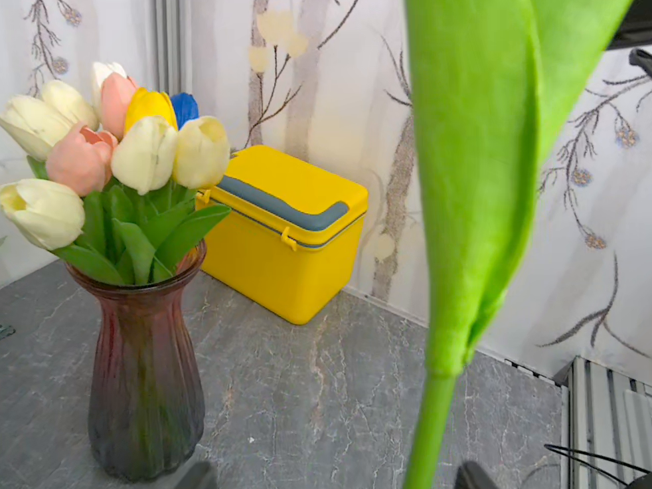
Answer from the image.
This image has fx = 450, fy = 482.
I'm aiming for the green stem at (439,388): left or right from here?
right
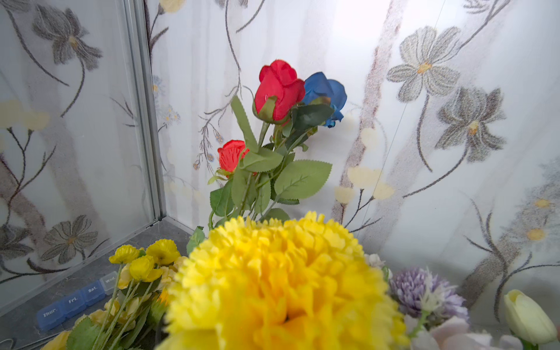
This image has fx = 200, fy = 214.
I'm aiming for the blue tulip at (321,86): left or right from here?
right
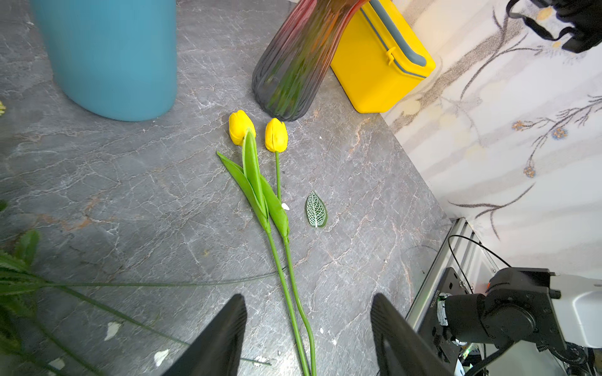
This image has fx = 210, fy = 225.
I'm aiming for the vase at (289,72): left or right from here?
left
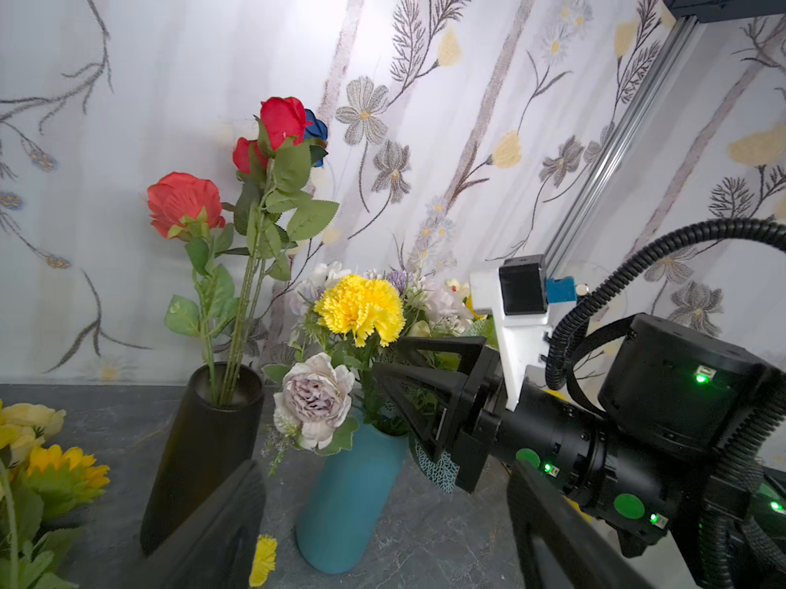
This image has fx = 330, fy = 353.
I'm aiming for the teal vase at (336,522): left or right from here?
left
